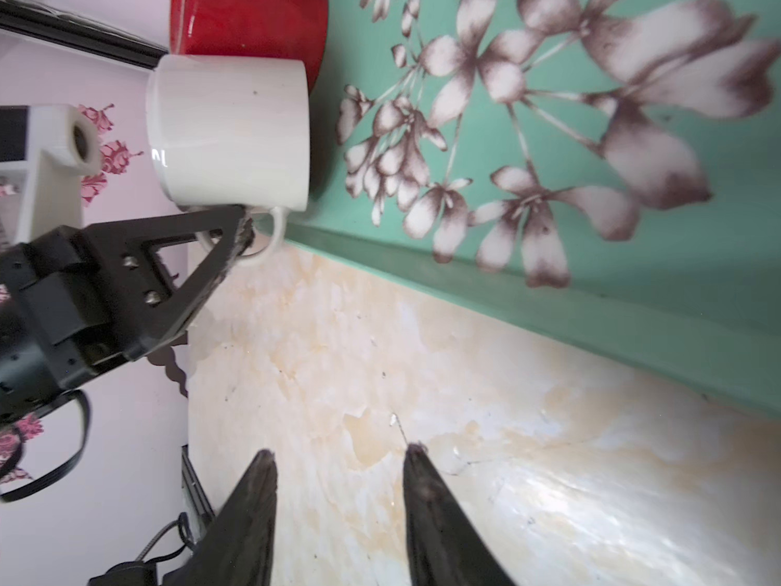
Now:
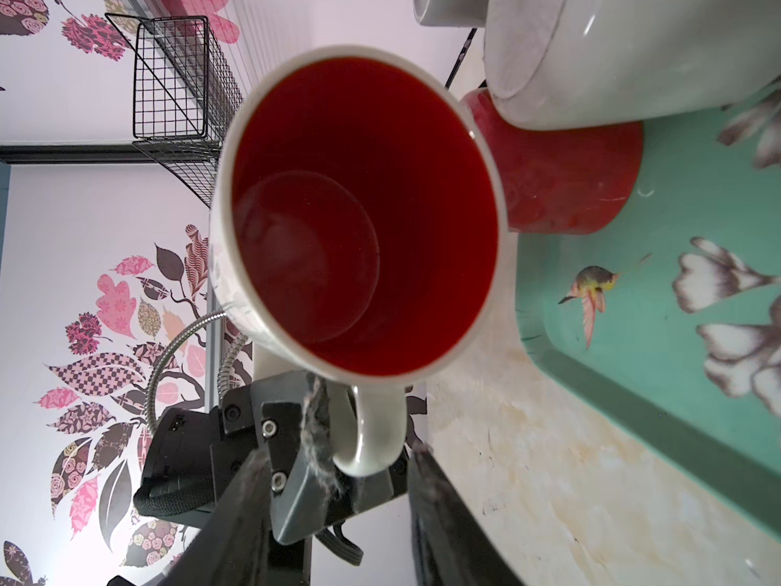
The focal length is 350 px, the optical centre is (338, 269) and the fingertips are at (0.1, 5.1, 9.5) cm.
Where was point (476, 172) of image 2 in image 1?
out of view
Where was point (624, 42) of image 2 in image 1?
out of view
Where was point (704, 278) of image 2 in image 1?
[348, 115]
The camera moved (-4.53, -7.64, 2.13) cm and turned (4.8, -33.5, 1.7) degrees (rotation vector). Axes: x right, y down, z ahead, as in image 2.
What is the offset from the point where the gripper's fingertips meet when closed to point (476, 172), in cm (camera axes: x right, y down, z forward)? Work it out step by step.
Same point in image 1: out of view, so can't triangulate
Estimated depth: about 10.1 cm
Right of the camera: about 4.0 cm
Down from the camera: about -2.6 cm
From the fingertips = (right, down, depth) - fingertips = (4.0, -2.6, 10.1) - (0.1, 5.1, 9.5) = (3.9, -7.7, 0.6) cm
If I closed now, would that point be between the fingertips? no
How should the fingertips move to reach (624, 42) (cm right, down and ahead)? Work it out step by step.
Same point in image 1: out of view, so can't triangulate
Estimated depth: about 10.3 cm
Right of the camera: about 8.5 cm
Down from the camera: about -6.3 cm
From the fingertips = (right, down, depth) - fingertips = (8.5, -6.3, 10.3) - (0.1, 5.1, 9.5) = (8.4, -11.4, 0.8) cm
If I closed now, would that point be between the fingertips? no
